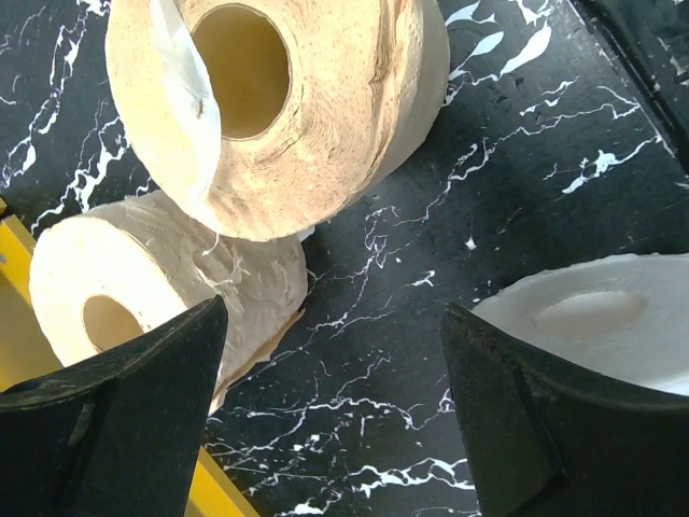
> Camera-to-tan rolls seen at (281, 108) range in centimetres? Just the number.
14.4
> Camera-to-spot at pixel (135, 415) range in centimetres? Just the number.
8.6
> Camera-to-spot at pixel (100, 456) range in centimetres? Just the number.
7.4
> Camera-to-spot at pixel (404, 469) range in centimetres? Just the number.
30.5
